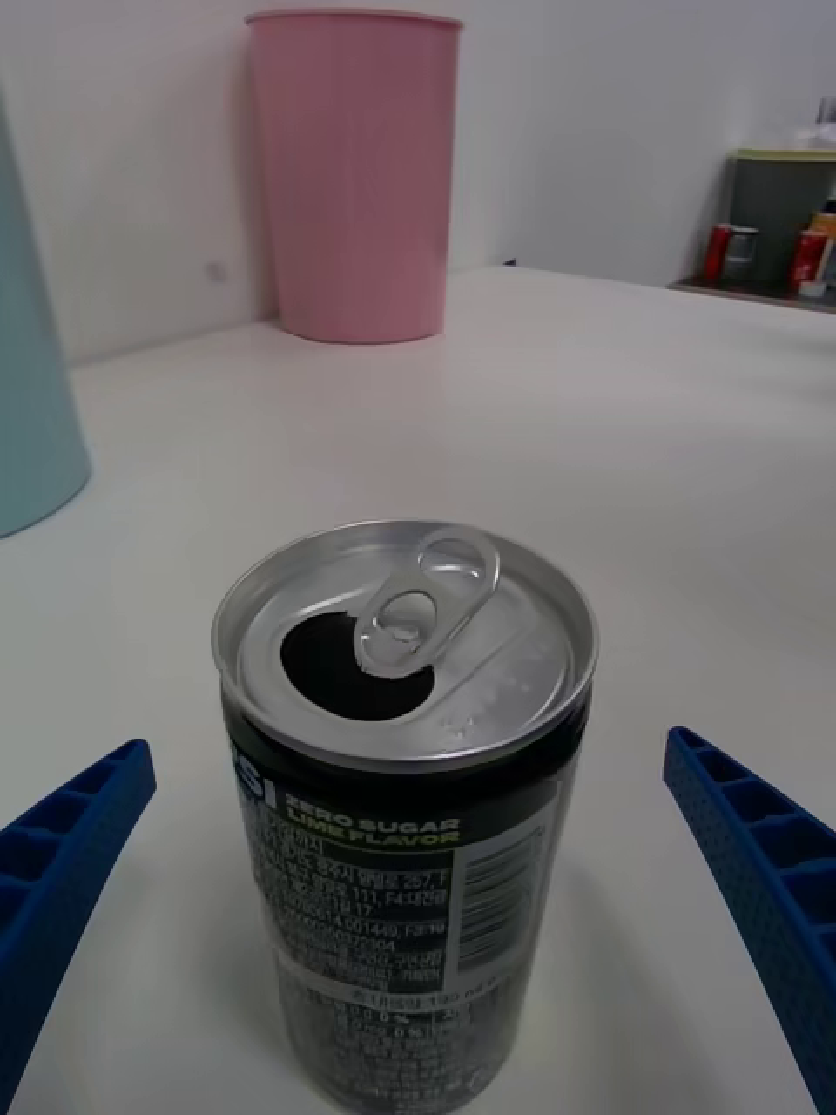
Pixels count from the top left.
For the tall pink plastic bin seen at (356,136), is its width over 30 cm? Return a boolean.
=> false
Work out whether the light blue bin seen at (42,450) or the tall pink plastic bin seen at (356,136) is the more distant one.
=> the tall pink plastic bin
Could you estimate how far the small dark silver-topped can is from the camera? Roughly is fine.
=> about 8 cm
